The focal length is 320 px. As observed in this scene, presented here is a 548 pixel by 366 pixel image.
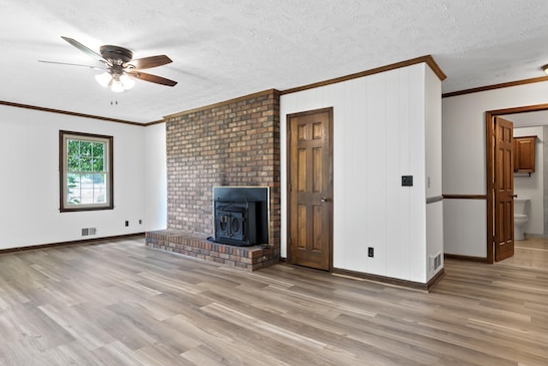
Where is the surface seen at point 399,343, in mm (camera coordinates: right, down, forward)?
(863, 1102, 2246)

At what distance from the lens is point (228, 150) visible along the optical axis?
505 centimetres

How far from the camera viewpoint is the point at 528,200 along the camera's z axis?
6330 millimetres

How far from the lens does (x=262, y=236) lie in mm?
4595

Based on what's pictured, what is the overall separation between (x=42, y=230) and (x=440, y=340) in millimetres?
6121

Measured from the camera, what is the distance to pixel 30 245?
18.0 feet

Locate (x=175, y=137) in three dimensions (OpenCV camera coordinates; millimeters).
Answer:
(-1805, -833, 5983)

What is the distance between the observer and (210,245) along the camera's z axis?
4626 millimetres

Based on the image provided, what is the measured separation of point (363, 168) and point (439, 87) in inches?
52.5

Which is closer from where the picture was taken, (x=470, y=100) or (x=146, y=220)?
(x=470, y=100)

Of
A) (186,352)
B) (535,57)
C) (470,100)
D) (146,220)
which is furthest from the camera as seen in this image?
(146,220)

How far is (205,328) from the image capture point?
251 cm

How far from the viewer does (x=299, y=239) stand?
4.35 metres

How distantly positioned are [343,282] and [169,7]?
3.12 m

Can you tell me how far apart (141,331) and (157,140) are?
5013mm

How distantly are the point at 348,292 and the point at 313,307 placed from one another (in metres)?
0.56

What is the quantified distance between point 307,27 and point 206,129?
10.1ft

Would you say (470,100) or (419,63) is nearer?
(419,63)

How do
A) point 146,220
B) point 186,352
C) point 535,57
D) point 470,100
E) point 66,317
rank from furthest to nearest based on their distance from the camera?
point 146,220 → point 470,100 → point 535,57 → point 66,317 → point 186,352

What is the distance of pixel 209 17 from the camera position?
249 cm

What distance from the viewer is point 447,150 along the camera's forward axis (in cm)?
465

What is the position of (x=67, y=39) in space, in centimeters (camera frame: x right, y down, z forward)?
(-151, -105, 237)

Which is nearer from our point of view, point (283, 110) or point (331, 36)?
point (331, 36)
